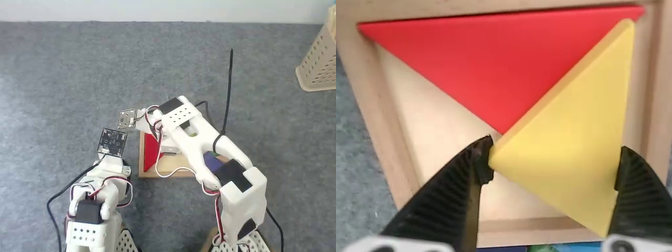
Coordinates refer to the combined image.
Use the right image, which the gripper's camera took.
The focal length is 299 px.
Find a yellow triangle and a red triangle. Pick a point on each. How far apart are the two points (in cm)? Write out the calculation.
Yellow triangle: pixel (575, 135), depth ~ 10.5 cm
Red triangle: pixel (496, 52), depth ~ 10.7 cm
Difference across the image ~ 4.0 cm
Depth difference = 10.7 - 10.5 = 0.2 cm
Distance = sqrt(difference across the image**2 + depth difference**2) = sqrt(4.0**2 + 0.2**2) = 4.0 cm
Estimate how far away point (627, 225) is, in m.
0.081
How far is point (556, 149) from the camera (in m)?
0.108
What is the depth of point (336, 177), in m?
0.142
